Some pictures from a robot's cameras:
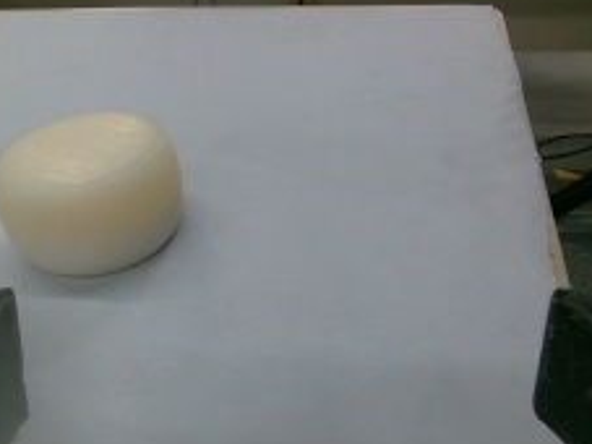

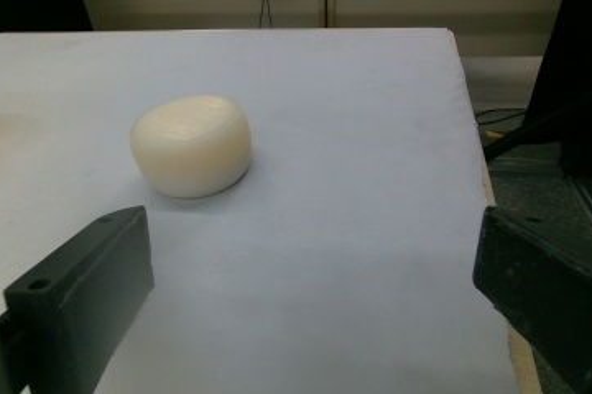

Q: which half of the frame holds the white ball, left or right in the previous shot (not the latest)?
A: left
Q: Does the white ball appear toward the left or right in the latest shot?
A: left
